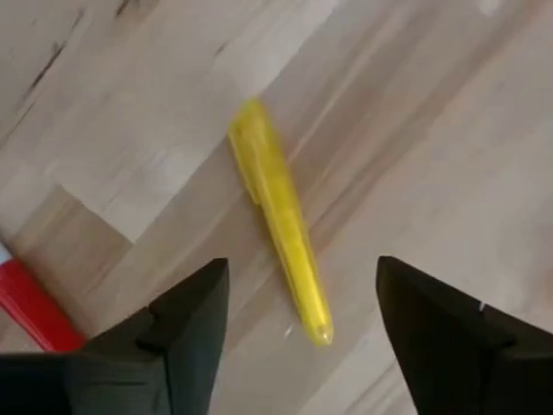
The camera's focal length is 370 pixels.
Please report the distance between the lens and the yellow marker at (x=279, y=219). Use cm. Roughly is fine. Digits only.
13
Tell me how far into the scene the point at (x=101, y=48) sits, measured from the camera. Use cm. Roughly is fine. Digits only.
12
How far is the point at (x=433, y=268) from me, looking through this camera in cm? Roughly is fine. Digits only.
14
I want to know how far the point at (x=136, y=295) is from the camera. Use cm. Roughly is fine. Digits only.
13
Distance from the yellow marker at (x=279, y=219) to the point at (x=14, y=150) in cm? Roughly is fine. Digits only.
9
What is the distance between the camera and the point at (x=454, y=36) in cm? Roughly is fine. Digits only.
14
